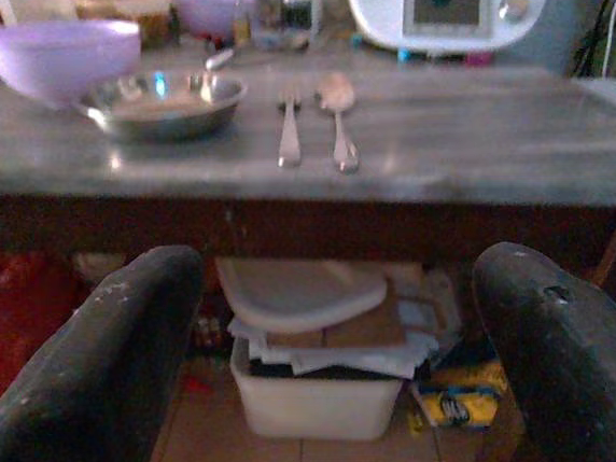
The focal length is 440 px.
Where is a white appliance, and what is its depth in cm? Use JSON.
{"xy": [435, 21], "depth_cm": 58.4}
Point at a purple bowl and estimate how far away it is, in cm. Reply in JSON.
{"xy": [50, 61], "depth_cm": 35.6}
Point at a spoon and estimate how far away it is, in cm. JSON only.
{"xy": [335, 88], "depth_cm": 42.5}
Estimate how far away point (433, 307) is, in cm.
80.6
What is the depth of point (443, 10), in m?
0.582
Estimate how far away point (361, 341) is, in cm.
73.2
